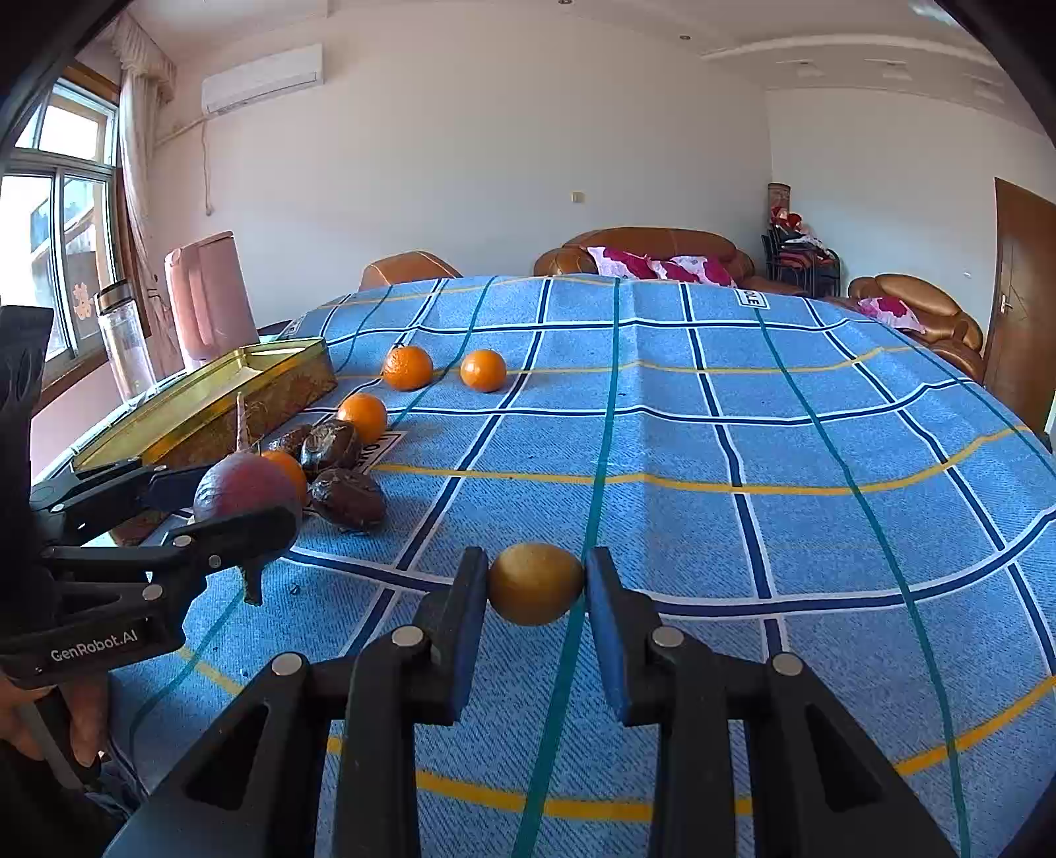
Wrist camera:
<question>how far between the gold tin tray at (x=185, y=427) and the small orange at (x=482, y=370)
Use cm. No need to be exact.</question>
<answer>24 cm</answer>
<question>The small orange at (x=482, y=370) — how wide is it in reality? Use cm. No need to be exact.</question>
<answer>4 cm</answer>
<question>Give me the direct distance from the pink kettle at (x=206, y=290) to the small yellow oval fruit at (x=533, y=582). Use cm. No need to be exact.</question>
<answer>60 cm</answer>
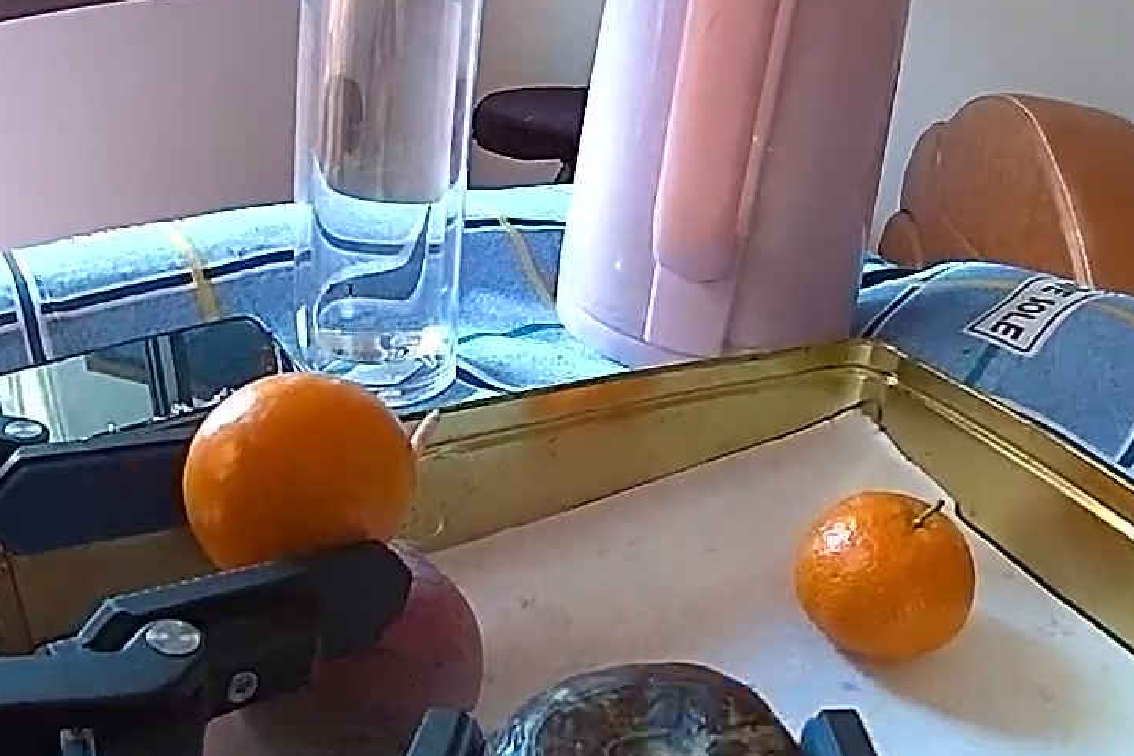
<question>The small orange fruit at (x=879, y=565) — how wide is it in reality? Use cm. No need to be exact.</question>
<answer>5 cm</answer>
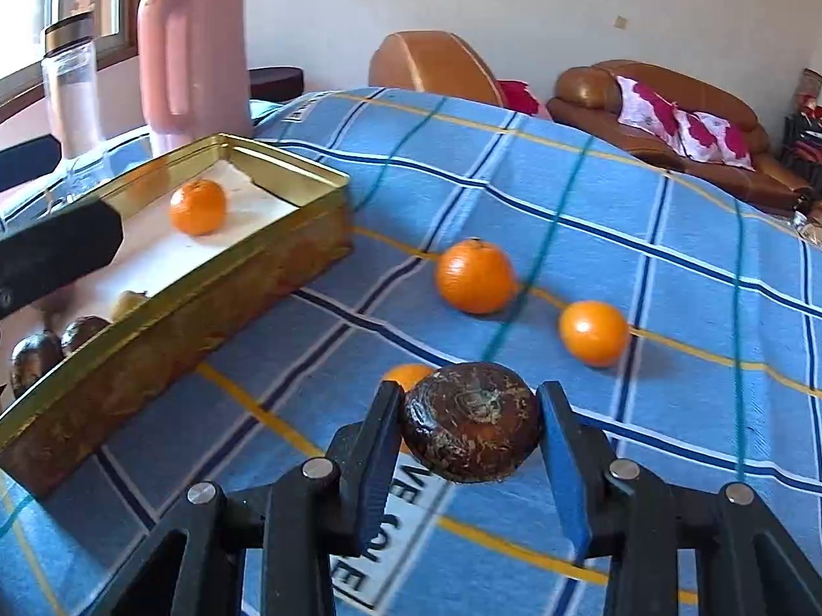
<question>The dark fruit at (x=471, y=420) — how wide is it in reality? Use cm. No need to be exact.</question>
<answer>4 cm</answer>
